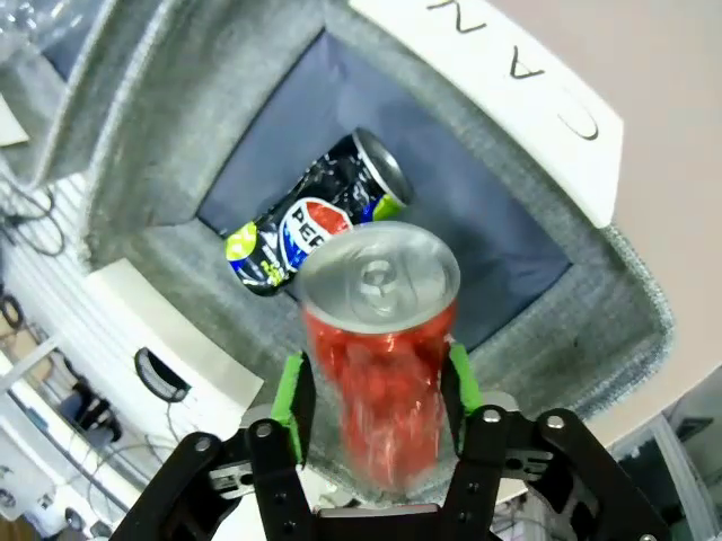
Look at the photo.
lens-to-spot at (243,299) distance (millimetres): 289
measured depth of the spot at (114,478) (millimetres): 594
d(the spot at (100,96), the spot at (114,478)) (millimetres): 691
distance from camera to the spot at (90,449) (millimetres): 587
distance camera to the spot at (187,50) (millimetres): 176
the spot at (410,393)/the spot at (100,96) closer to camera: spot at (410,393)
d(the spot at (187,50), the spot at (243,299)) (millimetres): 175
true distance the spot at (231,289) to the spot at (90,449) (millimetres): 584
